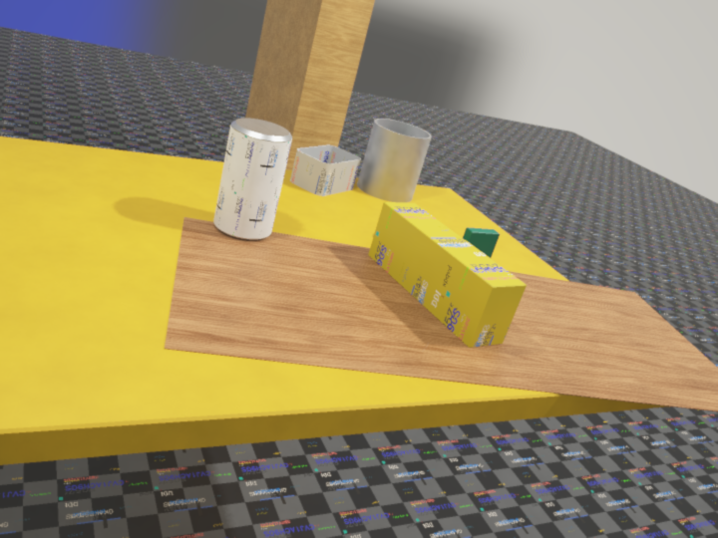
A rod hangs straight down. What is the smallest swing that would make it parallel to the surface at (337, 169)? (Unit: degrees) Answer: 0°.
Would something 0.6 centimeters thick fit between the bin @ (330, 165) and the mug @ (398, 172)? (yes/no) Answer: Yes.
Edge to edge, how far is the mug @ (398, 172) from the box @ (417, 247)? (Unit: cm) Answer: 19.6 centimeters.
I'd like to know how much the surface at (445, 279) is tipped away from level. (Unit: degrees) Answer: 90°.
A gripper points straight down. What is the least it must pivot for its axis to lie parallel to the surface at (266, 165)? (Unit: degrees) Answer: 0°.
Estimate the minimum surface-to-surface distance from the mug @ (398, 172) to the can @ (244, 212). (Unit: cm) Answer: 25.2 centimeters.
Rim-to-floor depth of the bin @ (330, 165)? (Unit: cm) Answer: 4.6 centimeters.
